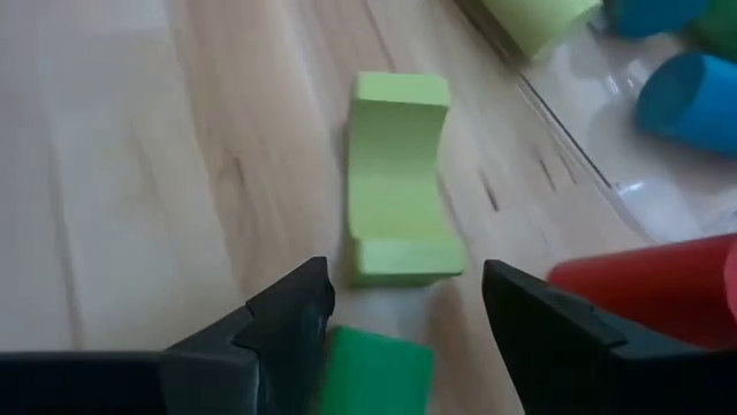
### If the hand keeps moving straight where it points, how far until the fingertips are level with the light green block at column 400, row 103?
2.4 centimetres

### Should the gripper go up or down in the onboard camera view so it's aimed squarely at the light green block at column 400, row 103?
Up

